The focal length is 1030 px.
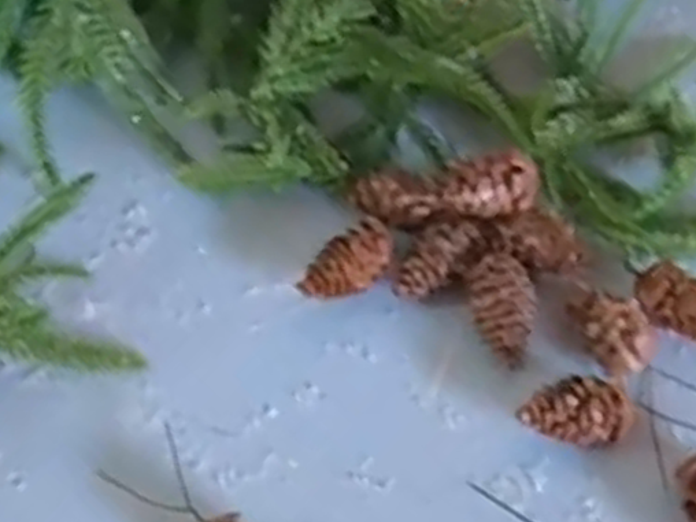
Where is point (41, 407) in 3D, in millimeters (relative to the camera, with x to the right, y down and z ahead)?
(-99, 48, 335)

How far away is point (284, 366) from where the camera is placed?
1.146ft

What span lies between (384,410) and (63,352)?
10.7cm

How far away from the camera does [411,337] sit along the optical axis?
1.175 feet

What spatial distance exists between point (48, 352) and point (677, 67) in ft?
0.889

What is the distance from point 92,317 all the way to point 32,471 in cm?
5.6

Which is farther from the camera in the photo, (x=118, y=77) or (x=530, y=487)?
(x=118, y=77)

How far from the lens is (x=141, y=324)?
13.92 inches

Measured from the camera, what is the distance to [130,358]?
13.56 inches

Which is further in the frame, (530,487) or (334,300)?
(334,300)

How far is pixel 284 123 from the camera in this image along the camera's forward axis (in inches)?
14.80

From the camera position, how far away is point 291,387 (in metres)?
0.345

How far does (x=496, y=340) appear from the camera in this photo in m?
0.344

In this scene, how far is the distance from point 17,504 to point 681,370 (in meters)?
0.223

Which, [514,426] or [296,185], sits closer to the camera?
[514,426]

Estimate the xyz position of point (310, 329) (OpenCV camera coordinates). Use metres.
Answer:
(-0.013, 0.024, 0.357)

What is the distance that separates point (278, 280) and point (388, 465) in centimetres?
7.8

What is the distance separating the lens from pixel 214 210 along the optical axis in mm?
379

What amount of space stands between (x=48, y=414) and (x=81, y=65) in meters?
0.128

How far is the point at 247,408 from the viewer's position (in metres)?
0.339

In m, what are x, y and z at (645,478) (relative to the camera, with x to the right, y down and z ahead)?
(0.095, 0.070, 0.330)
